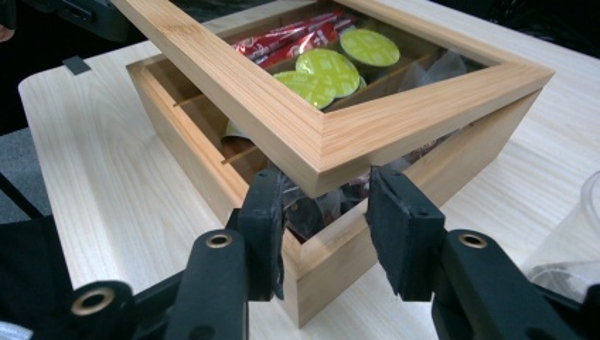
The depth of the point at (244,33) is 28 centimeters.
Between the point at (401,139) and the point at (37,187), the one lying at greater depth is the point at (37,187).
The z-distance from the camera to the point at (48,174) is 27 centimeters.
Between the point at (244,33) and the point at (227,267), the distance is 27 centimeters.
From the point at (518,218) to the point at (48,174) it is 39 centimeters.
